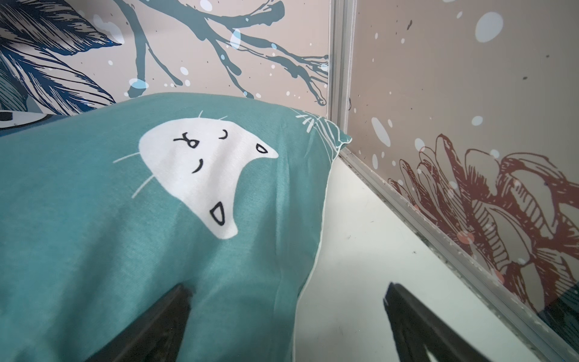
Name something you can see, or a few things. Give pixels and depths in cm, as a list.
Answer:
- teal pillow [125, 234]: 9.1 cm

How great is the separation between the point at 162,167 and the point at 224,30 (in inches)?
14.62

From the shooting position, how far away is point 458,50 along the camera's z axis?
0.225 meters

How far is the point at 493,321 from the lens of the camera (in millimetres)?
178

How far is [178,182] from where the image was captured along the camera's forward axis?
0.113 meters

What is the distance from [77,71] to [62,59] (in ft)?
0.071

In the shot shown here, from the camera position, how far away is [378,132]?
1.292 ft

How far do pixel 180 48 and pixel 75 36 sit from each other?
0.516 feet

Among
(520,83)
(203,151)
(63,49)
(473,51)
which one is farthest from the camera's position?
(63,49)

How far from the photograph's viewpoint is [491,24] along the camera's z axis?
0.635ft

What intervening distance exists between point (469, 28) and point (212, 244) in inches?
12.17

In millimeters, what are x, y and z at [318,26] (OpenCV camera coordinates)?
(64, -292, 416)

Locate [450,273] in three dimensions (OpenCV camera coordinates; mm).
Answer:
(171, 92, 212)

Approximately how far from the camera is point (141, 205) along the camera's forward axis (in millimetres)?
99

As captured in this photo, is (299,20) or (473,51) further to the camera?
(299,20)

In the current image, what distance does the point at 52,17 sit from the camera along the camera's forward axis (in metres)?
0.317

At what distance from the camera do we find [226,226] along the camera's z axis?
114mm

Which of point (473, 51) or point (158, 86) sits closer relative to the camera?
point (473, 51)
